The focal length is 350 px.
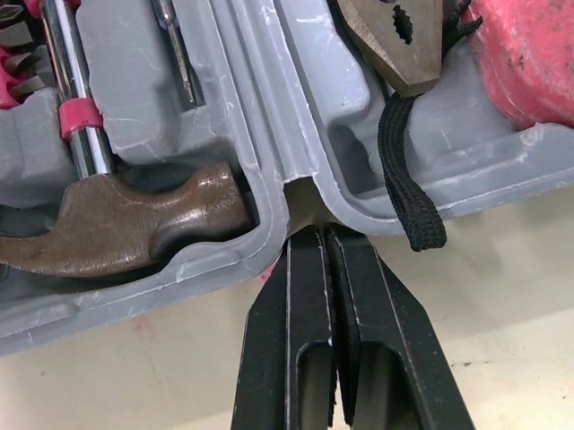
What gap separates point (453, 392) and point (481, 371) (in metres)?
0.054

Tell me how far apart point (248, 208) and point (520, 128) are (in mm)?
72

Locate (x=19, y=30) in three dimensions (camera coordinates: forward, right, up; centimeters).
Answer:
(10.1, -7.8, 5.4)

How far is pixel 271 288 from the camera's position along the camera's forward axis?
0.239 feet

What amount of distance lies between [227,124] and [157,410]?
3.47 inches

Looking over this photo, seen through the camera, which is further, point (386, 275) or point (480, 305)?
point (480, 305)

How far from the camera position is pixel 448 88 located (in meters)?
0.091

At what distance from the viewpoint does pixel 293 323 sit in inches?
2.43

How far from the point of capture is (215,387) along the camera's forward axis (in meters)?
0.104

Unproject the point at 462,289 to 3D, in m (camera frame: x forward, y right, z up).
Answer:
(0.097, 0.049, -0.021)

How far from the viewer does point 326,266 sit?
79 millimetres

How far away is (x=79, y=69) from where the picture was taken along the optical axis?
99 millimetres

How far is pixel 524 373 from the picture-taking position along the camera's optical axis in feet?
0.312

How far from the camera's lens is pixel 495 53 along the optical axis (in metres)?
0.083

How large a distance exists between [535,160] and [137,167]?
0.102 meters

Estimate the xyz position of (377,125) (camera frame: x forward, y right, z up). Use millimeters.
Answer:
(92, 24, 24)

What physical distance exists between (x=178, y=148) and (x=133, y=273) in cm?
3.6

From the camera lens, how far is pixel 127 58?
0.320 feet

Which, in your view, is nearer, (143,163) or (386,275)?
(386,275)

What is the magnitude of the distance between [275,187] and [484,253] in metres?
0.061
